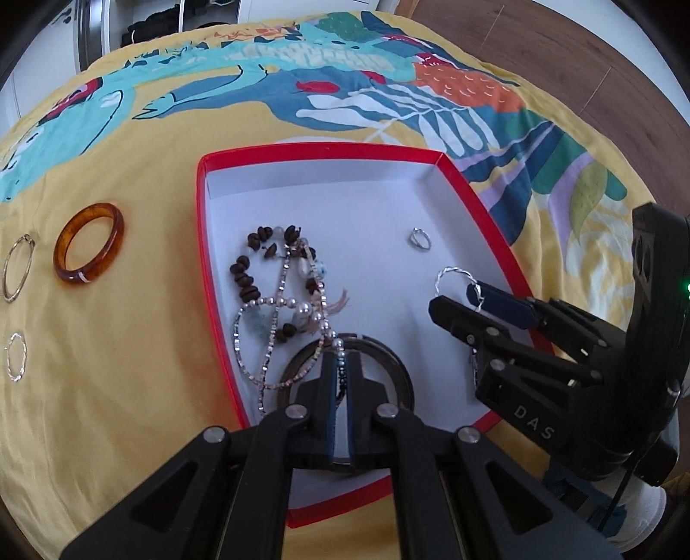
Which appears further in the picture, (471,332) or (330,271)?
(330,271)

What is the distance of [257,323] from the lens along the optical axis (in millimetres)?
139

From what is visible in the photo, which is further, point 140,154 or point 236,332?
point 140,154

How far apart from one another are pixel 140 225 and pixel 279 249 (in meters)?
0.111

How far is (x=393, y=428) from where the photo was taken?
67 millimetres

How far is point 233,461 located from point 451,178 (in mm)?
246

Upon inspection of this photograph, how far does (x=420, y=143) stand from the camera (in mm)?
266

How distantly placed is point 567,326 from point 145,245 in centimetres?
28.3

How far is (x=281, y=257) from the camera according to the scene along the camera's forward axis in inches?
6.36

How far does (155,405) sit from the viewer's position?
0.348 feet

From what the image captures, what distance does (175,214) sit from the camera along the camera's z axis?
0.158 metres

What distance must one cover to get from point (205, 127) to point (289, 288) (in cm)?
19.9

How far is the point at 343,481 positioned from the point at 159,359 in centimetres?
11.8

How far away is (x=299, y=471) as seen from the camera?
4.35 inches

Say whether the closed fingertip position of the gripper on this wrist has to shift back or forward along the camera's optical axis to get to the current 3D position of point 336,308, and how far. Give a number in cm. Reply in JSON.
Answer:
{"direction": "forward", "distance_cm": 2.5}

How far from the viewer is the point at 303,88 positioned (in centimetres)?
28.3

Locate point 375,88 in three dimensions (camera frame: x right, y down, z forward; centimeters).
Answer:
(5.3, -31.5, 32.4)

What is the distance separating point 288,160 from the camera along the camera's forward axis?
0.544 feet

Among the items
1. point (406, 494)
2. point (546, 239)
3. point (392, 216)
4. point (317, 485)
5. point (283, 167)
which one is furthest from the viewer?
point (546, 239)

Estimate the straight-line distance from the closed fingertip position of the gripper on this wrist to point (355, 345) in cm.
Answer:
1.7

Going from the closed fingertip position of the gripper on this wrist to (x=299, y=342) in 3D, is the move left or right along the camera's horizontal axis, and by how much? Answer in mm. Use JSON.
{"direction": "left", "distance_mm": 22}

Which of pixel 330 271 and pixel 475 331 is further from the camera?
pixel 330 271

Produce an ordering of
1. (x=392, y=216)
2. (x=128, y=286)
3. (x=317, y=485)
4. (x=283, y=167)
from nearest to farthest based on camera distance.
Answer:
1. (x=317, y=485)
2. (x=128, y=286)
3. (x=283, y=167)
4. (x=392, y=216)

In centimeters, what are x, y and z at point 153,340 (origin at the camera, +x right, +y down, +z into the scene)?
(-10.7, 2.9, 12.1)

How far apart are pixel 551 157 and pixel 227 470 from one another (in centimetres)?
52.8

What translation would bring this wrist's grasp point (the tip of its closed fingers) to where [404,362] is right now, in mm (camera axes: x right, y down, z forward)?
(38, 8, 22)

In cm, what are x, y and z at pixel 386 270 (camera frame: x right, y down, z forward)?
(3.0, -1.4, 17.9)
